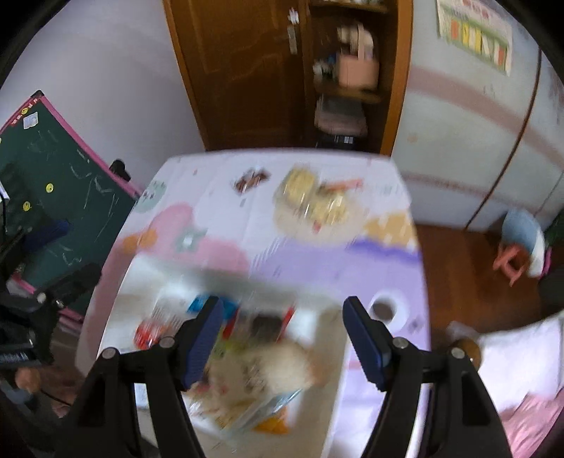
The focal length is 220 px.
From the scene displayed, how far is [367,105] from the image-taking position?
35.95 inches

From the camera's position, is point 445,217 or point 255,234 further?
point 445,217

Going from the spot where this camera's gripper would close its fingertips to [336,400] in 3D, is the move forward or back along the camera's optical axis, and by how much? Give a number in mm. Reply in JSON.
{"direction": "forward", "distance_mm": 34}

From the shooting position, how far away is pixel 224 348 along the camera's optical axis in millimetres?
239

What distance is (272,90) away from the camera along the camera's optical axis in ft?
3.944

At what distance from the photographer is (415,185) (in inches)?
36.94

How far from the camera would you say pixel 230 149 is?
1.678 metres

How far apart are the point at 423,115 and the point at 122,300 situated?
108.0cm

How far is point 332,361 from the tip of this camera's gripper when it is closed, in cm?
14.9

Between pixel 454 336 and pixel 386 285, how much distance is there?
323 mm

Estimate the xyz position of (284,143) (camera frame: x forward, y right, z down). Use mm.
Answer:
(1574, 20, -784)

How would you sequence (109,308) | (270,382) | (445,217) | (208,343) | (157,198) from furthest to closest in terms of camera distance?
(445,217)
(157,198)
(109,308)
(270,382)
(208,343)

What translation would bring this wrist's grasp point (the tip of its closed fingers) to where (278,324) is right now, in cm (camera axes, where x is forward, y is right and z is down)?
(13.2, -0.6, 6.8)

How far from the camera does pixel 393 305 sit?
290mm

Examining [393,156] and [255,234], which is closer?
[255,234]

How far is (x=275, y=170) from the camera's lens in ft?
1.584

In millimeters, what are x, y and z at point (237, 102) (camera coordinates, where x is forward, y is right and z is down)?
(1304, -325, -1021)

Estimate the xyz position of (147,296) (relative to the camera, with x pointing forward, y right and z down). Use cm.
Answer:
(30.1, -22.5, 9.0)

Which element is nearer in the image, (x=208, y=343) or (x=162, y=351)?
(x=162, y=351)

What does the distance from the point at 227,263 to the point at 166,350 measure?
0.969 ft

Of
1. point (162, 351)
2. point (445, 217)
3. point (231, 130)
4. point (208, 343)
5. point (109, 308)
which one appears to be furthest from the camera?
point (231, 130)

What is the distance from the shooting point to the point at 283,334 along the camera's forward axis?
25.2 cm

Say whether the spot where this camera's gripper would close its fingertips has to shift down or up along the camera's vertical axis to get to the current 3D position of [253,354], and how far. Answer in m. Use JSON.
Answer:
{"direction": "down", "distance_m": 0.088}

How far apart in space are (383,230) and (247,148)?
1.573 m

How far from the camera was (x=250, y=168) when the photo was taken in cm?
49.7

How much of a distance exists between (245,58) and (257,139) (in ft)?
2.245

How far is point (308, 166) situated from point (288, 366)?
41.9 centimetres
